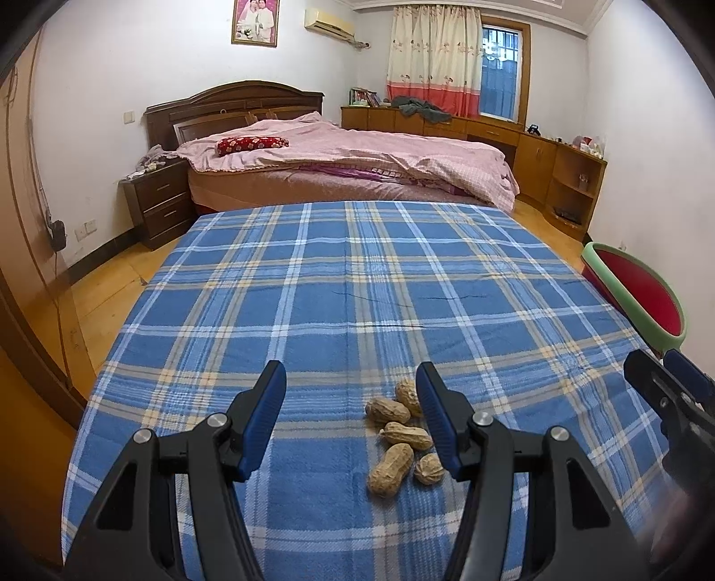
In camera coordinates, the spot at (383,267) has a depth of 11 inches.
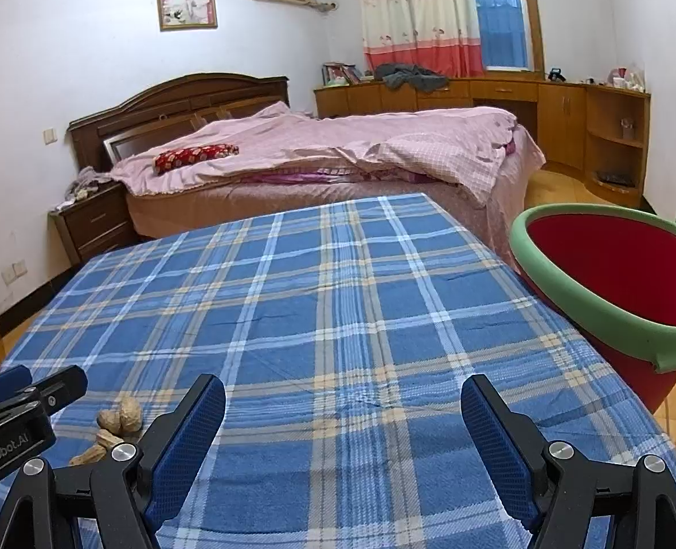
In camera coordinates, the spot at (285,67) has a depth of 119 inches.
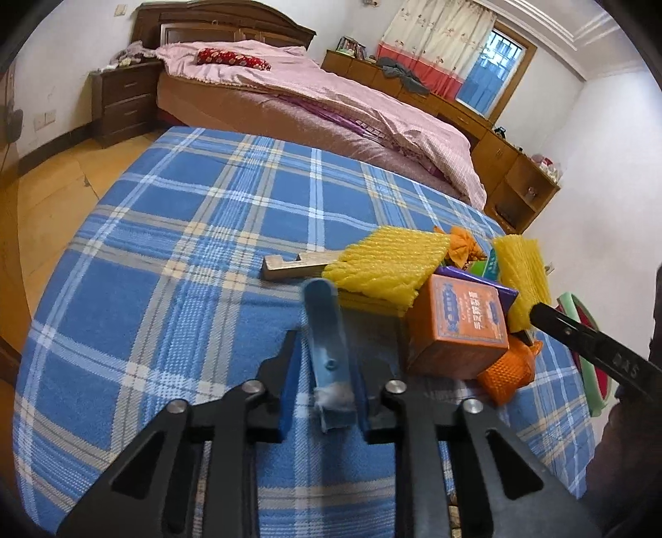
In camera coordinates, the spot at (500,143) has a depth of 81 inches.
